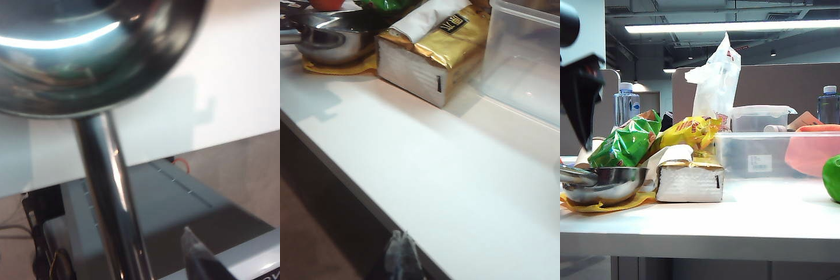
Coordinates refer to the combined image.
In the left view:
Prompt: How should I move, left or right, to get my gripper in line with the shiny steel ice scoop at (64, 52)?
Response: Left.

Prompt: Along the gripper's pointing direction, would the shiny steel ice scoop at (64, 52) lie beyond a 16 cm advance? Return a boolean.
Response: False

